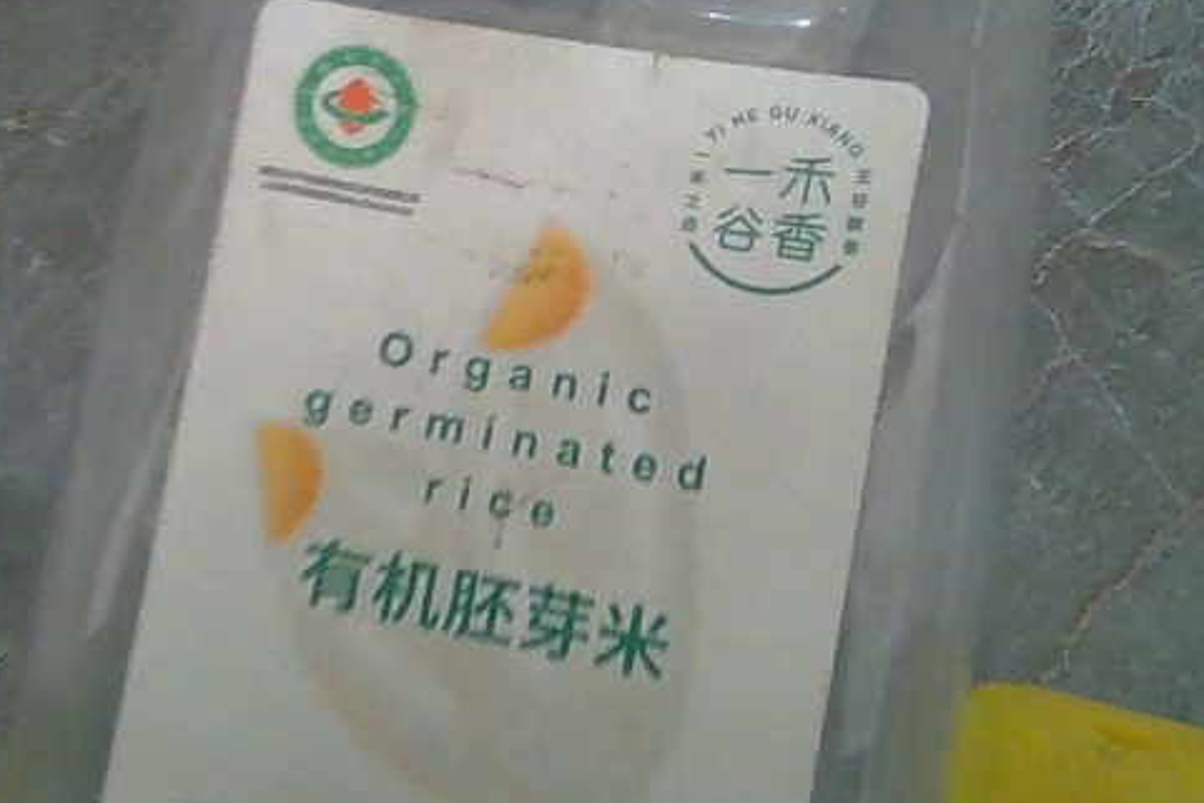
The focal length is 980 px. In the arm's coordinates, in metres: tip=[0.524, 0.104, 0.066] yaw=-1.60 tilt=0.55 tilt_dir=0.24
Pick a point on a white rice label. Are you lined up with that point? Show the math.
White rice label: at (522, 442)
Going straight down, the gripper lands at: (463, 729)
Gap right in the picture ≈ 0.006 m
Gap up in the picture ≈ 0.027 m
Picture right, in the arm's axes = (cos(yaw), sin(yaw)) = (cos(-1.60), sin(-1.60)) = (-0.029, -1.000)
Picture up, in the arm's axes = (-sin(yaw), cos(yaw)) = (1.000, -0.029)
Move = gap right · picture right + gap up · picture up = 0.006 · (-0.029, -1.000) + 0.027 · (1.000, -0.029) = (0.027, -0.007) m
Target = tip + move = (0.524, 0.104) + (0.027, -0.007) = (0.551, 0.097) m
Length of the move = √(0.027² + (-0.007)²) = 0.028 m
Lined up (within 0.02 m)? 0.028 ≥ 0.02, so no
